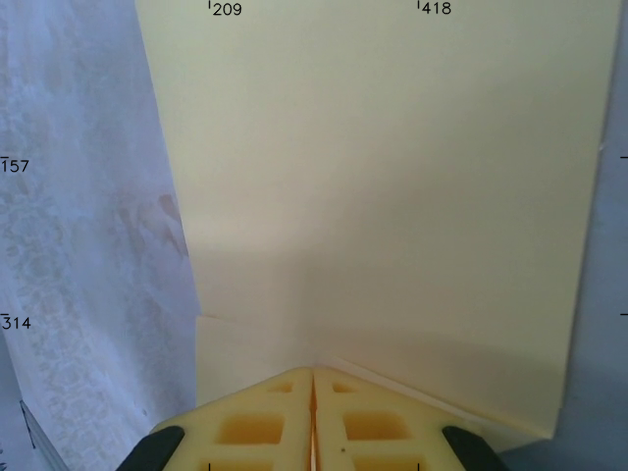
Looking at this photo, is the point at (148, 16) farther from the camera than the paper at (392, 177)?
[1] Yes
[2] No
[1]
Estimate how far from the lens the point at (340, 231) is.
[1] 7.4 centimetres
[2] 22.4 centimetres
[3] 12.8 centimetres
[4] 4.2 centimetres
[1]
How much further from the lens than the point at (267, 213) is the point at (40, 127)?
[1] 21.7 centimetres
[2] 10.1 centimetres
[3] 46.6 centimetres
[2]
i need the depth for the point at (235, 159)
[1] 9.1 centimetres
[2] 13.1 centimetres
[1]
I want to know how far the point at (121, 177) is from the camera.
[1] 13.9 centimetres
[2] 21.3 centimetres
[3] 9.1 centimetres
[1]
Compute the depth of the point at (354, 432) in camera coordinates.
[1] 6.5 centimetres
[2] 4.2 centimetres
[1]
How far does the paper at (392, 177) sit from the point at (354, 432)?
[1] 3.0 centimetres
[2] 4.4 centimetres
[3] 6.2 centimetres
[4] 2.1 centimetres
[2]
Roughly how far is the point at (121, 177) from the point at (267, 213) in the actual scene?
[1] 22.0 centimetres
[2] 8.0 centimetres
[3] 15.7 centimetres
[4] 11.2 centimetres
[2]
